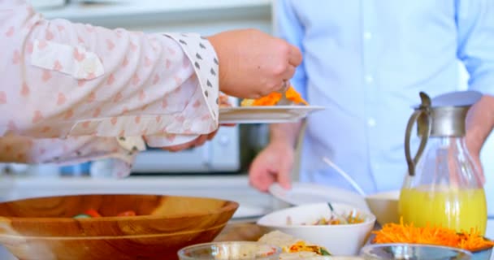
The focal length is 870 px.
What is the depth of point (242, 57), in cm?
133.9
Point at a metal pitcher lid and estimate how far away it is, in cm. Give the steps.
Pixel: (454, 99)
Endpoints: (413, 106), (482, 95)
Size in pixels = √((482 − 413)² + (106 − 95)²) = 70 px
Real size ≈ 11.4 cm
Distance from the camera = focal length × real size ÷ size in pixels = 870 × 11.4 ÷ 70 = 141.7 cm
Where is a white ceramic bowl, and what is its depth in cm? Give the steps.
Pixel: (322, 232)
Endpoints: (261, 218), (368, 235)
Size in pixels = √((368 − 261)² + (235 − 218)²) = 108 px
Real size ≈ 16.7 cm
Distance from the camera = focal length × real size ÷ size in pixels = 870 × 16.7 ÷ 108 = 134.5 cm
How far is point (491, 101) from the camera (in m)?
1.974
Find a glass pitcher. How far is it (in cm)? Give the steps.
Pixel: (443, 167)
Endpoints: (439, 96), (444, 226)
Size in pixels = √((444 − 439)² + (226 − 96)²) = 130 px
Real size ≈ 21.7 cm
Distance from the camera = focal length × real size ÷ size in pixels = 870 × 21.7 ÷ 130 = 145.2 cm
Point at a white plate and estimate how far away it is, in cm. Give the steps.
Pixel: (265, 114)
Endpoints: (219, 116), (323, 108)
Size in pixels = √((323 − 219)² + (116 − 108)²) = 104 px
Real size ≈ 18.7 cm
Distance from the camera = focal length × real size ÷ size in pixels = 870 × 18.7 ÷ 104 = 156.4 cm
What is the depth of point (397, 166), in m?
2.179
